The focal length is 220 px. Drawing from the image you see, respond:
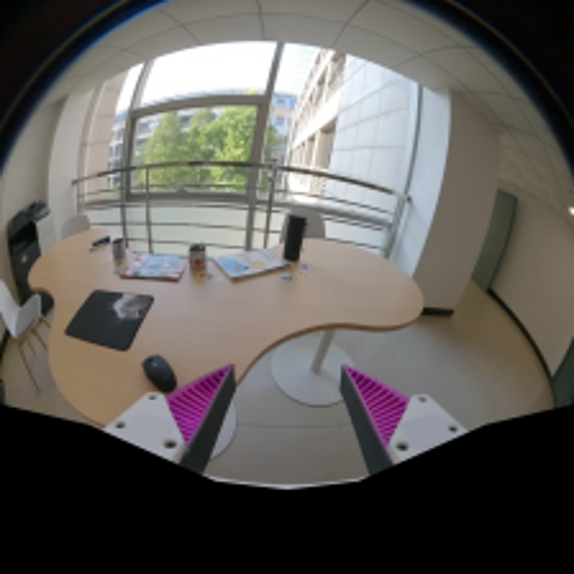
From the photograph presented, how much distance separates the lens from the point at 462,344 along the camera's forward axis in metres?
1.789

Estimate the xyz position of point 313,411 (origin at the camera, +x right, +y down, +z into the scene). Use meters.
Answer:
(0.155, 0.733, 1.164)

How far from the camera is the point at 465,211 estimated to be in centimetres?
155.1

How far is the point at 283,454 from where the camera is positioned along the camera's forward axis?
903mm

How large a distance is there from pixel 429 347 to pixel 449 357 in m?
0.262

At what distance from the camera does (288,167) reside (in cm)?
181.5

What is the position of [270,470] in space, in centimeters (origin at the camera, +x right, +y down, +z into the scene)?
(-8.4, 90.8, 81.6)

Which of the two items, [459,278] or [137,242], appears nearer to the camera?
[459,278]

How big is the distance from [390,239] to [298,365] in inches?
67.24

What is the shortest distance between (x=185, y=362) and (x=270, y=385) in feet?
3.036

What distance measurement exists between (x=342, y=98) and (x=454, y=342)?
13.399 feet

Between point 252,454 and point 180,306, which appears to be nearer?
point 180,306

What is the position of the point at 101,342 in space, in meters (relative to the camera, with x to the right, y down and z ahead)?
(-0.516, 0.155, 0.439)

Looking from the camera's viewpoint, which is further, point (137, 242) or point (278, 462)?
point (137, 242)

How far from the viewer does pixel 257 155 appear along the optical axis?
70.68 inches

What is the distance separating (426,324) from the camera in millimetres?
2057

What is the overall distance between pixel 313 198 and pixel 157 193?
1.627 meters

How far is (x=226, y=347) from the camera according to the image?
54.5 cm

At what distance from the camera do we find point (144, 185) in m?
1.846

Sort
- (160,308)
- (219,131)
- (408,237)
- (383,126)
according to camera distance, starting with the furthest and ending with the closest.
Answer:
(383,126) → (408,237) → (219,131) → (160,308)

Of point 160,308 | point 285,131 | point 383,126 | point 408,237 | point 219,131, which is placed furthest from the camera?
point 383,126

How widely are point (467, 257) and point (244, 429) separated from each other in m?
2.557

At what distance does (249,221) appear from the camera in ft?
7.025
